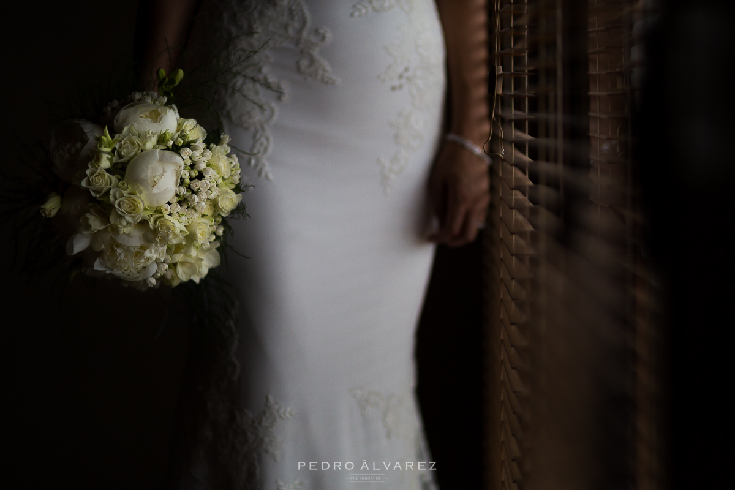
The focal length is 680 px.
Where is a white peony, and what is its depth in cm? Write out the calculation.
Position in the image: (129, 260)
Endpoints: (95, 261), (162, 258)
Apparent size = sqrt((162 - 95)^2 + (261 - 258)^2) = 67 px
Physical size ≈ 8.8 cm
Distance from the camera = focal length * physical size / apparent size = 680 * 8.8 / 67 = 89.3 cm
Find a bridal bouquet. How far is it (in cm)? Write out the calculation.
Position in the image: (143, 190)
Endpoints: (103, 109), (187, 280)
Apparent size = sqrt((187 - 103)^2 + (280 - 109)^2) = 191 px
Physical size ≈ 25.1 cm
Distance from the camera = focal length * physical size / apparent size = 680 * 25.1 / 191 = 89.4 cm
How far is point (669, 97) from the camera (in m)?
0.46
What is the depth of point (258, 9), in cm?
110.7
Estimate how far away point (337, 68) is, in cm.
112.5
